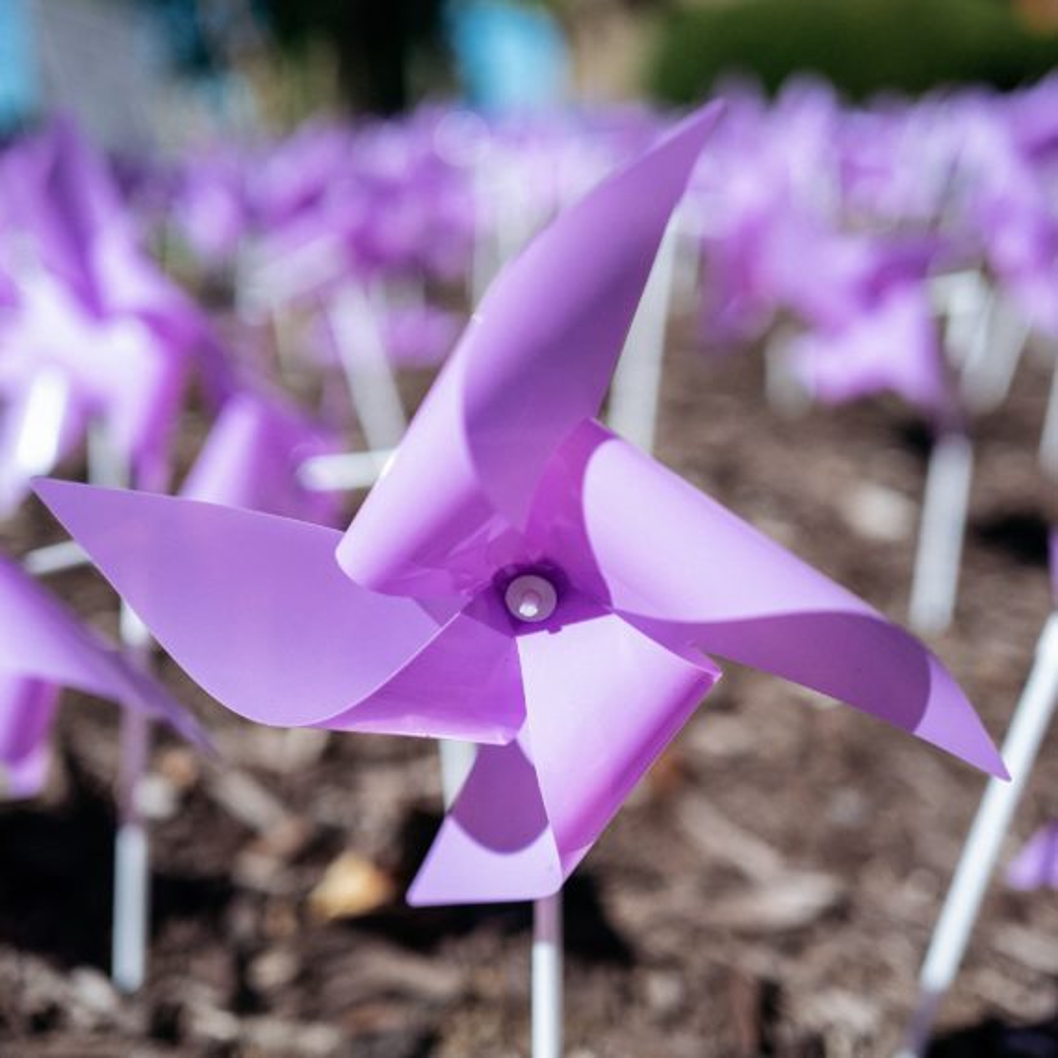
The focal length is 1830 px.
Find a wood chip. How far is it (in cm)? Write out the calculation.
Pixel: (351, 890)
Endpoints: (309, 903), (388, 877)
Apparent size = √((388 − 309)² + (903 − 877)²) = 83 px
Actual size ≈ 2.0 cm
Depth = focal length × actual size ÷ apparent size = 1830 × 2.0 ÷ 83 = 44.1 cm
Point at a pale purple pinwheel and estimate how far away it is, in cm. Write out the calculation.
Pixel: (515, 576)
Endpoints: (114, 583), (916, 643)
Apparent size = √((916 − 114)² + (643 − 583)²) = 804 px
Actual size ≈ 11.2 cm
Depth = focal length × actual size ÷ apparent size = 1830 × 11.2 ÷ 804 = 25.5 cm
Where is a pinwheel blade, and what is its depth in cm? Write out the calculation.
Pixel: (522, 381)
Endpoints: (381, 589), (711, 106)
Apparent size = √((711 − 381)² + (589 − 106)²) = 585 px
Actual size ≈ 7.7 cm
Depth = focal length × actual size ÷ apparent size = 1830 × 7.7 ÷ 585 = 24.1 cm
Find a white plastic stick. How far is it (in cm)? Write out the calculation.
Pixel: (132, 769)
Endpoints: (104, 424), (132, 992)
Apparent size = √((132 − 104)² + (992 − 424)²) = 569 px
Actual size ≈ 11.7 cm
Depth = focal length × actual size ÷ apparent size = 1830 × 11.7 ÷ 569 = 37.6 cm
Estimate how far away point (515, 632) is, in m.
0.269
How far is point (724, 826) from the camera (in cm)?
47.7
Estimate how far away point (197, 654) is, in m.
0.255
